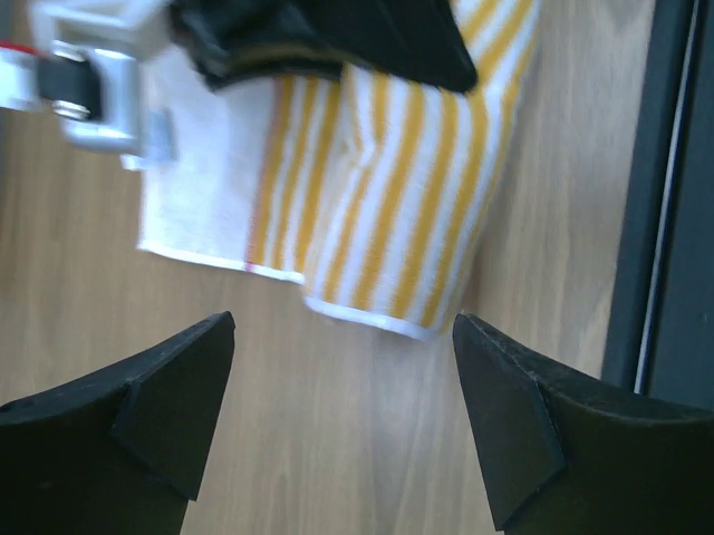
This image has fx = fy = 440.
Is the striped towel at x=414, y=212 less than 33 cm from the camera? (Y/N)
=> Y
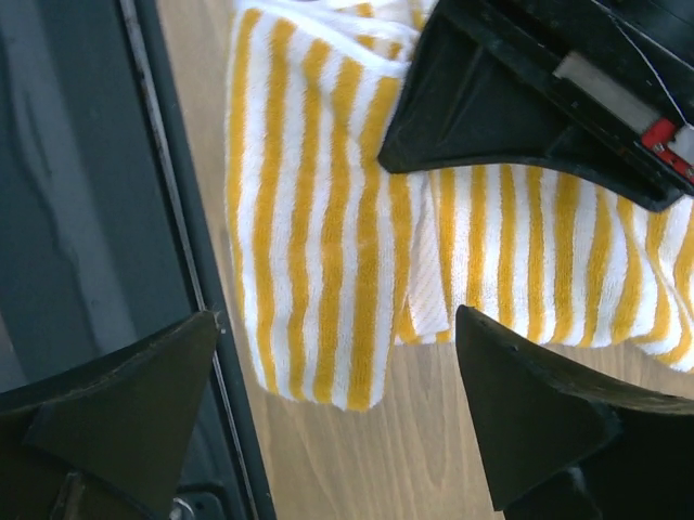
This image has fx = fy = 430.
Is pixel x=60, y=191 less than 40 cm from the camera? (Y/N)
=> Y
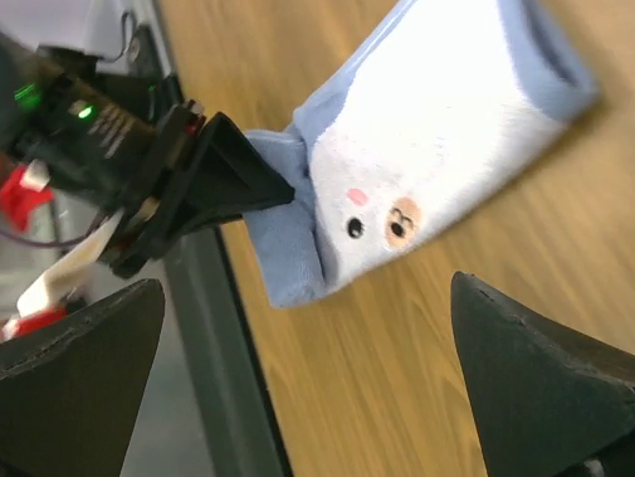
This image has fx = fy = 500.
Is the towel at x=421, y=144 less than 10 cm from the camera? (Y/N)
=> N
